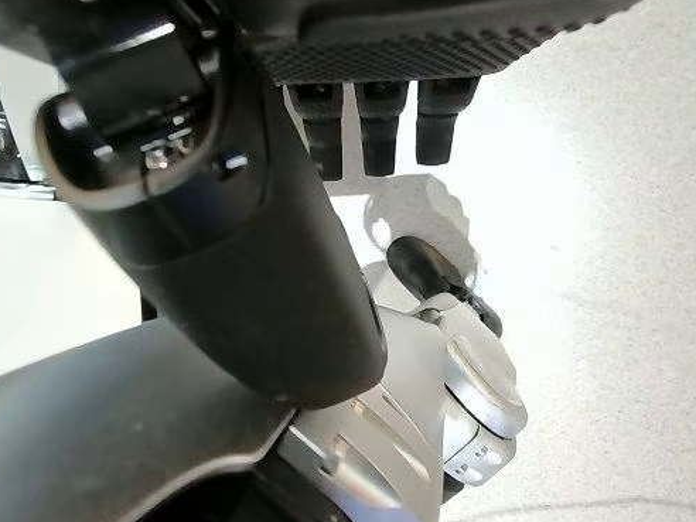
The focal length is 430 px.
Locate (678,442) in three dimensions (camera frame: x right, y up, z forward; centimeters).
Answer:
(44.8, -24.5, 58.7)

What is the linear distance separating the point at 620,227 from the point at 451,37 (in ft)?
2.044

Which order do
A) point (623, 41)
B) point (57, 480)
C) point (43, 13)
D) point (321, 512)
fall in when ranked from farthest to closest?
point (623, 41)
point (321, 512)
point (57, 480)
point (43, 13)

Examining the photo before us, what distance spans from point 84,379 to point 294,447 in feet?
0.176

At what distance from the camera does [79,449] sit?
0.242 feet

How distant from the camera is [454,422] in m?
0.289

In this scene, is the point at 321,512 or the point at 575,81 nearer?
the point at 321,512

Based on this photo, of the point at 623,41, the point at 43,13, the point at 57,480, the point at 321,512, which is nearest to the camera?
the point at 43,13

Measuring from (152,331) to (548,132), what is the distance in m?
0.616

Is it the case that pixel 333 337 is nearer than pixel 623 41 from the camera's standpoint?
Yes

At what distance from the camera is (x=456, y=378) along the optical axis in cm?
29.0

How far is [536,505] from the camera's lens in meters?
0.643

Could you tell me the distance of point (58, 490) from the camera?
0.228ft

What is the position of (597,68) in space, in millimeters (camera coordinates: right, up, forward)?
(333, 257, 572)

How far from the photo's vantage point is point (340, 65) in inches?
3.03

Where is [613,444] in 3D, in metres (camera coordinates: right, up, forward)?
(0.371, -0.257, 0.608)

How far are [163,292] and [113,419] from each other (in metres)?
0.033

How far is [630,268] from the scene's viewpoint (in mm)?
582

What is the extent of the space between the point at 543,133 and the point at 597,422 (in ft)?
1.350

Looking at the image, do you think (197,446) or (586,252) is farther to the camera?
(586,252)

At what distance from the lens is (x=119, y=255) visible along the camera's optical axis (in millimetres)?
63

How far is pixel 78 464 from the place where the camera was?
0.236 feet

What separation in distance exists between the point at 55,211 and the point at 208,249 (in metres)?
0.604
